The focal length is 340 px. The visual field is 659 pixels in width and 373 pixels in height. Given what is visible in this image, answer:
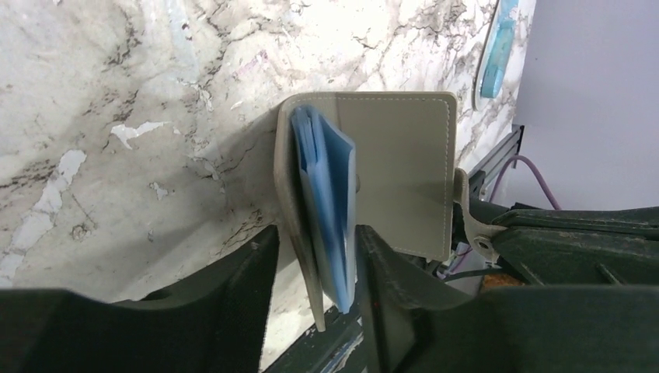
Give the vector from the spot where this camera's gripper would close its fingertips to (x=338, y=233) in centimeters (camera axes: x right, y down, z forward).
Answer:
(1.0, 0.0, -0.2)

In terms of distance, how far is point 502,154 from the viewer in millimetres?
599

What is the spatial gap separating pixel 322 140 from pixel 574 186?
66.7cm

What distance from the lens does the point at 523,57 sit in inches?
21.62

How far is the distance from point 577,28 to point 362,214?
0.563 metres

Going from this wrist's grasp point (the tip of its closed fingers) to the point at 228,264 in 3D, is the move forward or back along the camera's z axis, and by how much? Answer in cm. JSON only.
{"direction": "back", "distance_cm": 5.3}

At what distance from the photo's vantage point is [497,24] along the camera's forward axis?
1.299 feet

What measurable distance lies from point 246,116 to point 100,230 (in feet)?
0.251

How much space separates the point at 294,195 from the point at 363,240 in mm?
38

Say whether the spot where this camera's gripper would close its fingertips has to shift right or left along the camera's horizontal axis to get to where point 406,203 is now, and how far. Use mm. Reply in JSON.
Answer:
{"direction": "right", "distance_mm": 46}

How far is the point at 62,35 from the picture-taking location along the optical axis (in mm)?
100

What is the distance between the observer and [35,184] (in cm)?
10.5

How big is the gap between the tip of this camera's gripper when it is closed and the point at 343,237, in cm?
1.2

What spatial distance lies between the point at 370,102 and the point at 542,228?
92mm

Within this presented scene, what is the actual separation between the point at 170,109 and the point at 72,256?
6.3 cm

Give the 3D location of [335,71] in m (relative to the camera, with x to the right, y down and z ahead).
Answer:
(0.001, -0.071, 0.200)

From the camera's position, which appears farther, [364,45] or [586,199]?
[586,199]

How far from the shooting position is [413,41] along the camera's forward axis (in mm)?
261

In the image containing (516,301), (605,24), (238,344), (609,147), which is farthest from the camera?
(609,147)

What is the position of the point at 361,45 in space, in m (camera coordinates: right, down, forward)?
(0.018, -0.092, 0.213)

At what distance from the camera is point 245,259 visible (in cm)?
9.9

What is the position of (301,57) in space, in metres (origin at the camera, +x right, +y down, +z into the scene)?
(-0.017, -0.070, 0.176)

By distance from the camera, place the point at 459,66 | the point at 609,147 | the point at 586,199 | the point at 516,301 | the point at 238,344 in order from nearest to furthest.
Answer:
the point at 516,301
the point at 238,344
the point at 459,66
the point at 609,147
the point at 586,199

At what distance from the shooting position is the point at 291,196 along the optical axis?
0.459 ft

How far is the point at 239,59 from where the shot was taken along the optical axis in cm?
14.9

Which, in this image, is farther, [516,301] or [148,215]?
[148,215]

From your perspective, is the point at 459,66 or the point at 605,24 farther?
the point at 605,24
